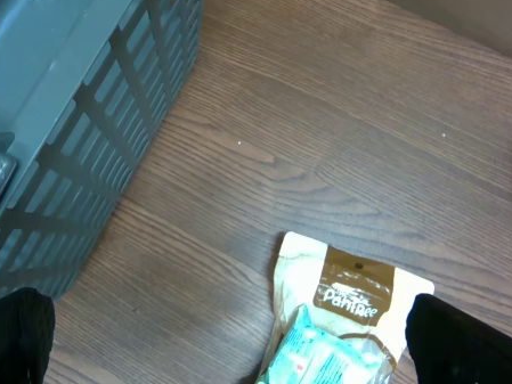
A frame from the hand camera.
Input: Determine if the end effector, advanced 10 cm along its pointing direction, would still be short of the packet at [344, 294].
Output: Yes
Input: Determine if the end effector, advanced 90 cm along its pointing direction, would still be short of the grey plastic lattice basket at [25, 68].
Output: No
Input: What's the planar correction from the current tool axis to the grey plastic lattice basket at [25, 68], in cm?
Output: left by 22.8, up by 0.1
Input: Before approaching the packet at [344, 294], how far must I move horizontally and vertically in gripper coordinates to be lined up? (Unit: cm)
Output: right by 11.3, down by 17.9
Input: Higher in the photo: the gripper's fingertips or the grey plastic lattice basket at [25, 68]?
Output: The grey plastic lattice basket at [25, 68]
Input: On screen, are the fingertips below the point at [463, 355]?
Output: No
